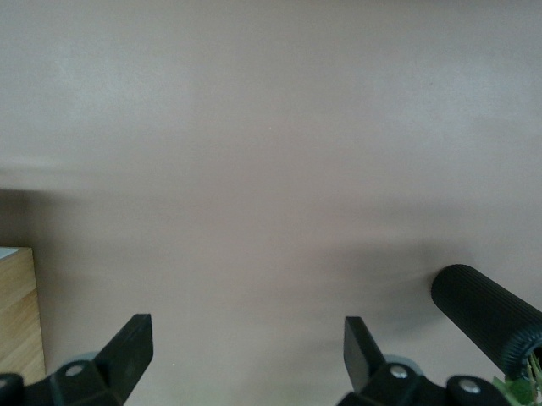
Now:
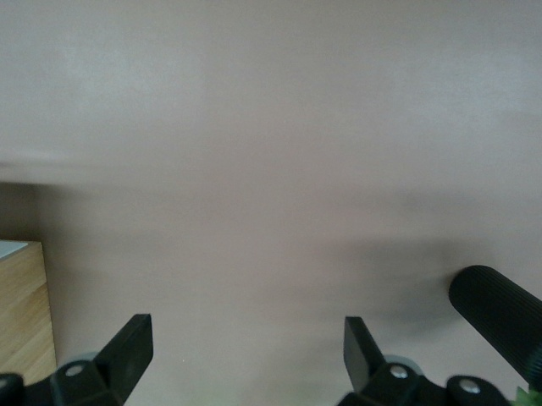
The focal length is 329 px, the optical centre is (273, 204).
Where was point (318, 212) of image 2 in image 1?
[303, 215]
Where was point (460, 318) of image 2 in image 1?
[441, 315]
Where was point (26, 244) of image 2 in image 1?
[16, 250]
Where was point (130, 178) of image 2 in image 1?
[121, 184]
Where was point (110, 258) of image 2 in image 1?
[101, 263]
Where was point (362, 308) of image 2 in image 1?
[348, 308]
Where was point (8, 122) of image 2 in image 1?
[0, 130]
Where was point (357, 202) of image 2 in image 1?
[341, 205]
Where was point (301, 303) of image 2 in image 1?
[289, 304]
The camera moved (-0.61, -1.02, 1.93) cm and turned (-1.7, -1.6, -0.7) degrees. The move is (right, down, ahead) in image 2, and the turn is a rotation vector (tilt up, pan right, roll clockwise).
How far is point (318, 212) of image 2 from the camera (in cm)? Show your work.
Match in image 1: (303, 215)
Lens distortion: small
Corrected for the turn = (303, 215) rotated by (1.7, 1.6, 0.7) degrees = (312, 206)
Parallax in x = 312 - 318 = -6 px, too small to triangulate
Estimated depth ≈ 53.5 cm
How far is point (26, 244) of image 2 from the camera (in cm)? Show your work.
Match in image 1: (16, 250)
Lens distortion: small
Corrected for the turn = (16, 250) rotated by (1.7, 1.6, 0.7) degrees = (31, 236)
Parallax in y = 236 - 244 = -8 px, too small to triangulate
Estimated depth ≈ 52.6 cm
